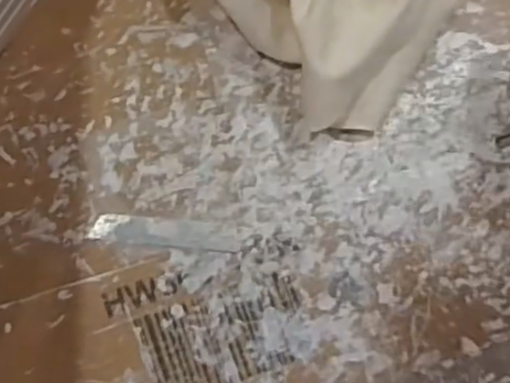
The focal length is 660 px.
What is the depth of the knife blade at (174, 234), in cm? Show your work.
Edges: (89, 227), (242, 241)
Actual span ≈ 9.7 cm
Span in the image = √((242 − 89)² + (241 − 227)²) = 154 px
Depth = focal length × actual span / span in the image = 660 × 9.7 / 154 = 41.6 cm
